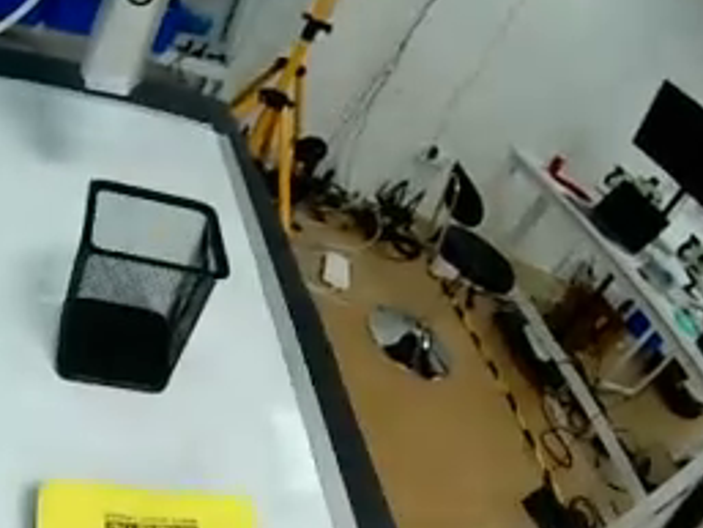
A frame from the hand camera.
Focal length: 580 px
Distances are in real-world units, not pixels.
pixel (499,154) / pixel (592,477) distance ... 1.8 m
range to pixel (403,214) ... 3.1 m
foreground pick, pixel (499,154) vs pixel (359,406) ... pixel (359,406)
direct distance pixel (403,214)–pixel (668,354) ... 2.0 m
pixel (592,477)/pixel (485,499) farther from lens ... pixel (592,477)
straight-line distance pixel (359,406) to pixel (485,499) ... 0.5 m
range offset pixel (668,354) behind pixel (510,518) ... 1.7 m
